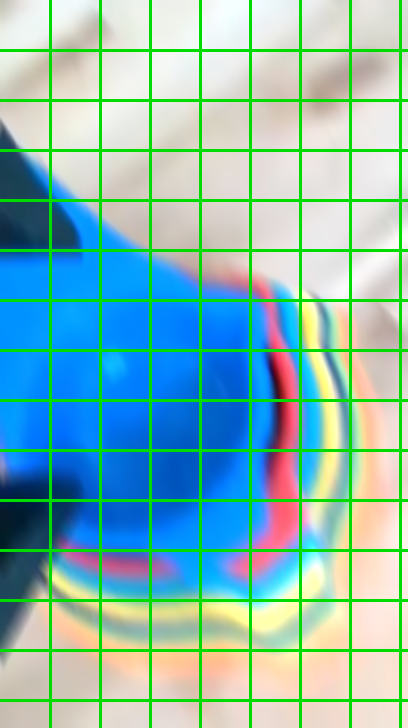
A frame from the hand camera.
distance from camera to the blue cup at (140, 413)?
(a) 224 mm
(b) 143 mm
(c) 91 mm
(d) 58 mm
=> (b)
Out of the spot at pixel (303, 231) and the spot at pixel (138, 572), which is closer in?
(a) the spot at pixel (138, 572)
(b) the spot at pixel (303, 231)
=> (a)
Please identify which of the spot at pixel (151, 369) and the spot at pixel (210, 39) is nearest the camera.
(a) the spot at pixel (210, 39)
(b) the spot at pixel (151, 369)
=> (b)
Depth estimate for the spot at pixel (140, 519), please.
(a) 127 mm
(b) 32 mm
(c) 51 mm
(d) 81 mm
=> (a)
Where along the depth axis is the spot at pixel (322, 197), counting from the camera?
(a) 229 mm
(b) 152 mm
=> (a)
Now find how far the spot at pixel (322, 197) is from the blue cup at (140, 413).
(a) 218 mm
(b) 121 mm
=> (b)
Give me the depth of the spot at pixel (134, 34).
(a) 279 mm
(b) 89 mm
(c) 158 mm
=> (a)
